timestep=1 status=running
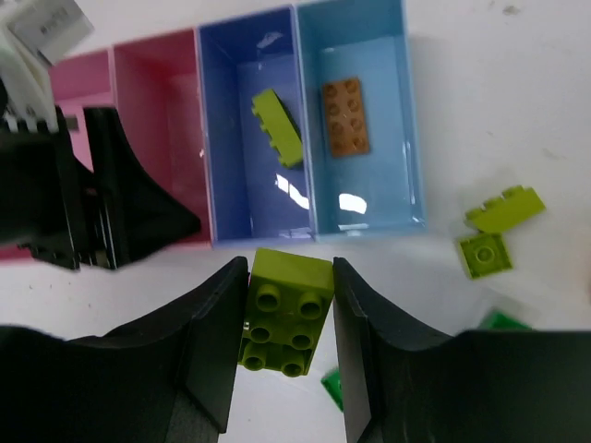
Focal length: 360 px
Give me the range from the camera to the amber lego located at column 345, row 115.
Roughly 30 cm.

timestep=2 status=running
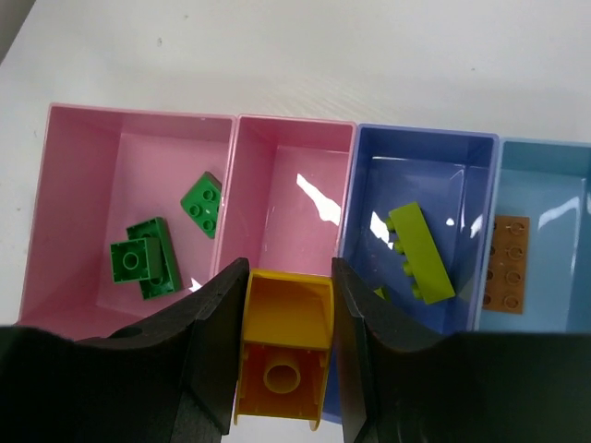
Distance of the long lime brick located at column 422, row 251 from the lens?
Roughly 23 cm.

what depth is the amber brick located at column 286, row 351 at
Roughly 13 cm.

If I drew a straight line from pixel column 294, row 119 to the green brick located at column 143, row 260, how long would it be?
Roughly 16 cm.

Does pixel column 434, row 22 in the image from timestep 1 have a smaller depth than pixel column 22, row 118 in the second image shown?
Yep.

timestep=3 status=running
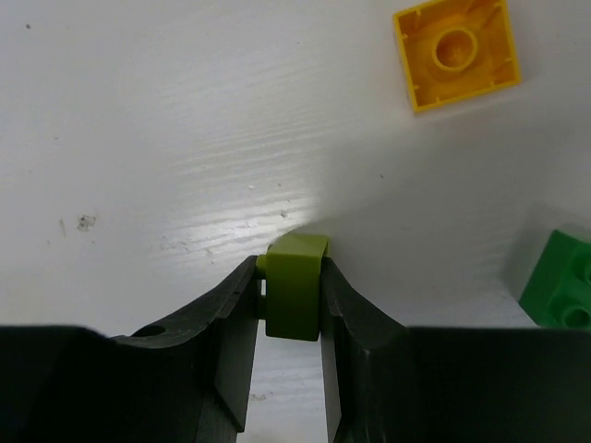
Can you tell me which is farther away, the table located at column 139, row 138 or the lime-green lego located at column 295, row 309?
The table.

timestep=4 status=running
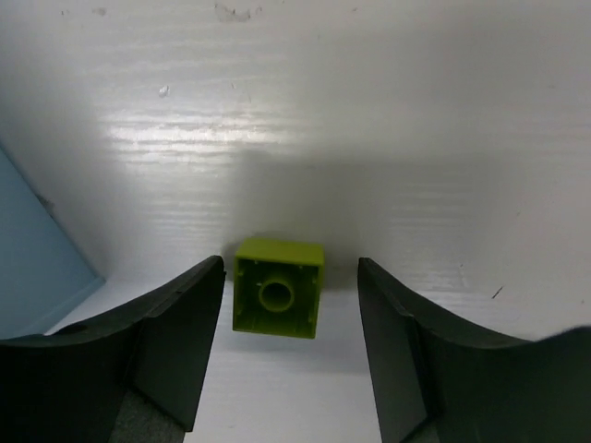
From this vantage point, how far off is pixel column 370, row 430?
Roughly 17 cm.

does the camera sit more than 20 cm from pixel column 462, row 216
Nope.

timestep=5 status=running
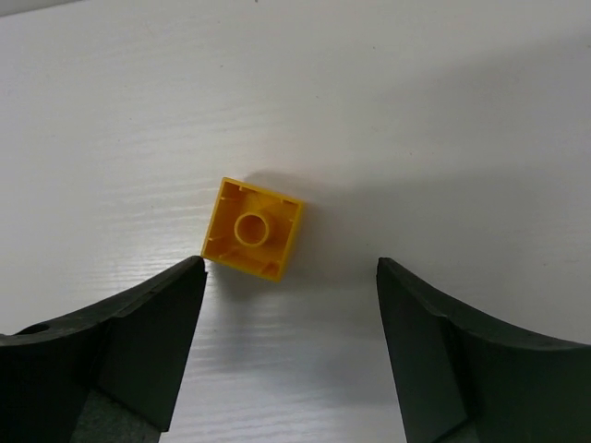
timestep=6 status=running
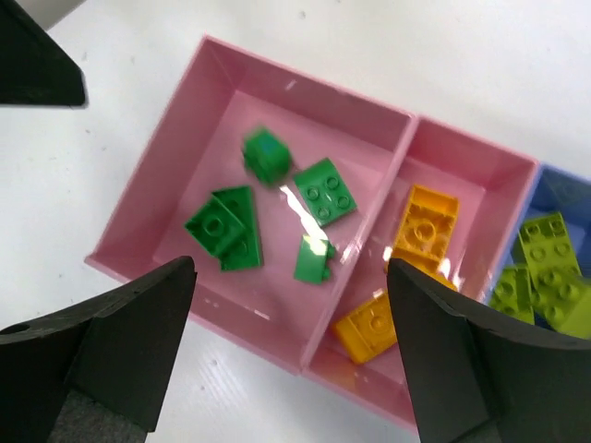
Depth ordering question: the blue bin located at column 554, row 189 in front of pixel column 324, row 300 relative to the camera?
Yep.

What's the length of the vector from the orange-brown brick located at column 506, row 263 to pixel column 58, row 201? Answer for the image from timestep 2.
Roughly 32 cm.

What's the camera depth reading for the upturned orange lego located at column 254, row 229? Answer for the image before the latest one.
Roughly 14 cm.

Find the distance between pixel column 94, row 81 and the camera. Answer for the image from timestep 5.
Roughly 16 cm.

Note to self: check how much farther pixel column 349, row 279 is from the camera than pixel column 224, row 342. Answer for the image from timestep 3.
Roughly 7 cm.

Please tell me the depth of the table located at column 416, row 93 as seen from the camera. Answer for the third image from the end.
Roughly 13 cm.

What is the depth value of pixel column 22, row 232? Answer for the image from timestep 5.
Roughly 17 cm.

